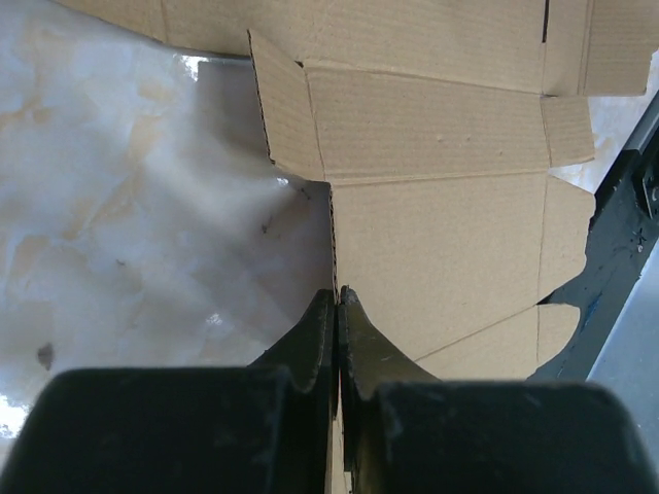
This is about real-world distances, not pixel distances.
Measured point to point, the spot at pixel (208,69) and the spot at pixel (575,241) are 28 centimetres apart.
Of the spot at pixel (575,241) and the spot at pixel (158,248), the camera is farther from the spot at pixel (575,241).
The depth at the spot at pixel (74,259) is 13 centimetres.
Between the spot at pixel (208,69) and the spot at pixel (311,231), the lens is nearest to the spot at pixel (208,69).
From where the picture was taken, the spot at pixel (342,142) is about 17 centimetres away.
The spot at pixel (104,105) has a depth from the camera of 13 centimetres.
